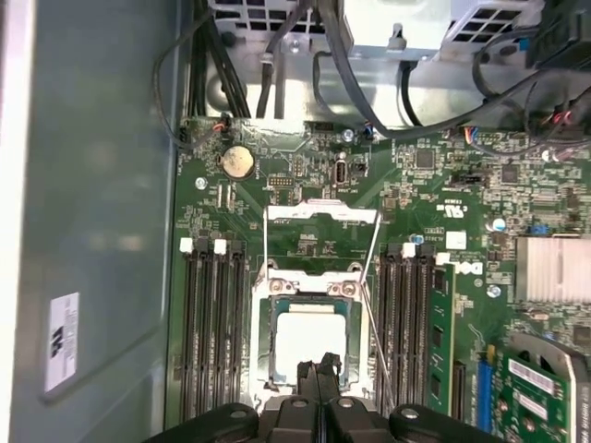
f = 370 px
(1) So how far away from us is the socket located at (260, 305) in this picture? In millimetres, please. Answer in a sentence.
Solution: Looking through the camera, the socket located at (260, 305) is about 236 millimetres away.
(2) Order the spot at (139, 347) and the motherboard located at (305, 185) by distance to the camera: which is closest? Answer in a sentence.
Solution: Between the spot at (139, 347) and the motherboard located at (305, 185), the one closer to the camera is the spot at (139, 347).
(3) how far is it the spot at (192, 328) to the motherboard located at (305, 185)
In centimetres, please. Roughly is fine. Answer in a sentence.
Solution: Measured in 3D, the distance from the spot at (192, 328) to the motherboard located at (305, 185) is 12 centimetres.
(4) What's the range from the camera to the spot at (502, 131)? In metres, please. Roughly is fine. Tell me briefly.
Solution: The spot at (502, 131) is at a depth of 0.25 metres.
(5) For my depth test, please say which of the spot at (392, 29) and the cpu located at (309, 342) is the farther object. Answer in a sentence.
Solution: Of the spot at (392, 29) and the cpu located at (309, 342), the more distant from the viewpoint is the cpu located at (309, 342).
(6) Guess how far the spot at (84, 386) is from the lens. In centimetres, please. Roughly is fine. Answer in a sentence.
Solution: The estimated depth of the spot at (84, 386) from the camera is 14 centimetres.
